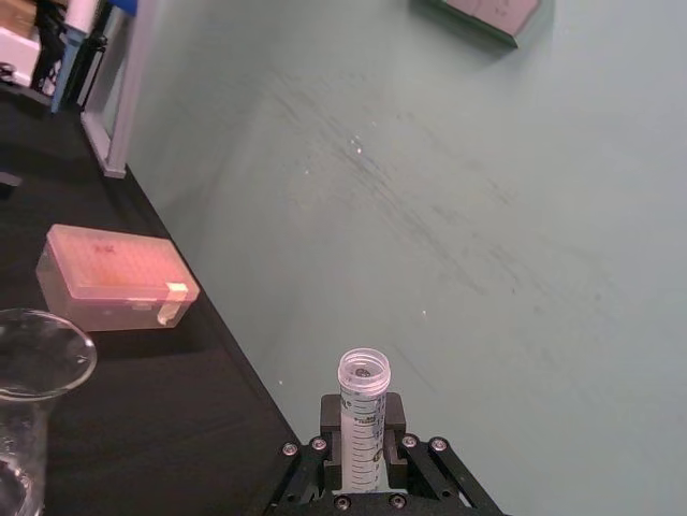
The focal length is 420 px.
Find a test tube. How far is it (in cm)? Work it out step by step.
Location: (363, 368)
Endpoints: (341, 420), (383, 420)
Size in the image = 383 - 341 = 42 px
Actual size: about 1.4 cm
Distance = focal length * actual size / size in the image = 420 * 1.4 / 42 = 14.0 cm
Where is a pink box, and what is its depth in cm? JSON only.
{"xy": [105, 280], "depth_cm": 35.9}
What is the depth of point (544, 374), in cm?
62.7
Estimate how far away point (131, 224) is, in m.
0.539
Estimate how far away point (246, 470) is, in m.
0.359
